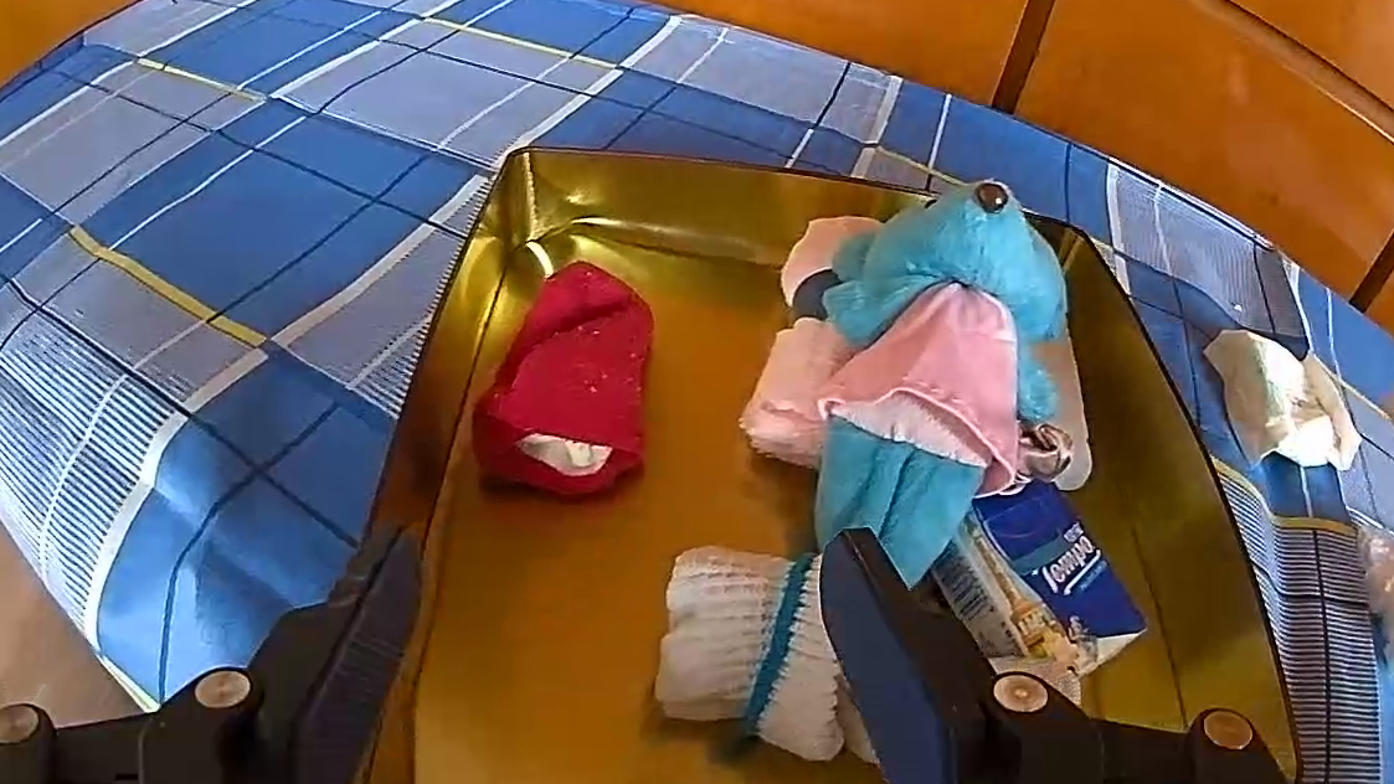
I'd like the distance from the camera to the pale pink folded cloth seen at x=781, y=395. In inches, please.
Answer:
It's 9.7in away.
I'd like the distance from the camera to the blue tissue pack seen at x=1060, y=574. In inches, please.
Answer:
It's 8.0in away.
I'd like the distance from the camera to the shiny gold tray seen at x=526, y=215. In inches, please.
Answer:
It's 13.2in away.
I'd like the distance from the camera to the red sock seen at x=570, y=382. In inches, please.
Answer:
It's 9.7in away.
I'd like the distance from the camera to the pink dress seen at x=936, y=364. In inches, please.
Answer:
It's 8.2in away.
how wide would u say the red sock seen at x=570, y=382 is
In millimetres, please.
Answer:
51mm wide.
